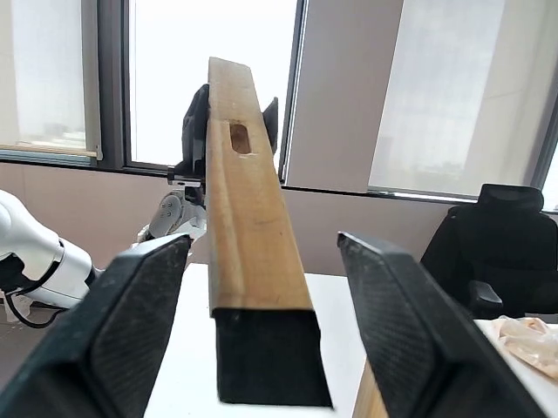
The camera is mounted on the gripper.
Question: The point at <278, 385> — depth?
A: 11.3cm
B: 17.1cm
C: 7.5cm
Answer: C

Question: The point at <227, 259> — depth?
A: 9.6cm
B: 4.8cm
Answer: A

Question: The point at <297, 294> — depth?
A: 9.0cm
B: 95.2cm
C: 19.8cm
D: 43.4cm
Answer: A

